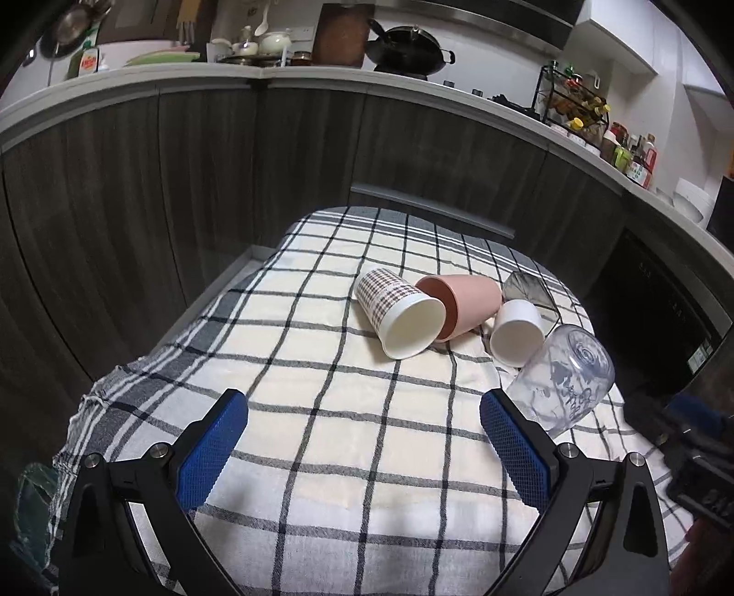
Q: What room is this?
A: It is a kitchen with dark wood-look cabinets.
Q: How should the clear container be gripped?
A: Gently, around its sides, without squeezing hard.
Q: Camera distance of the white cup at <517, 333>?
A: Looks like 11 in.
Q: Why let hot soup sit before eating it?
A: So it doesn't burn your mouth.
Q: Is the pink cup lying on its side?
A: Yes, it's on its side.
